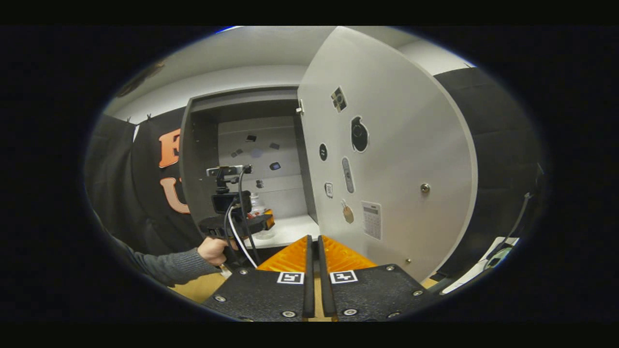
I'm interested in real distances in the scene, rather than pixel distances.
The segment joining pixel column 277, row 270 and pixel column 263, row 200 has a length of 69 centimeters.
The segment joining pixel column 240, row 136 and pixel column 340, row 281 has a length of 75 centimeters.
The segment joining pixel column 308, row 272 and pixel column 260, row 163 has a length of 69 centimeters.
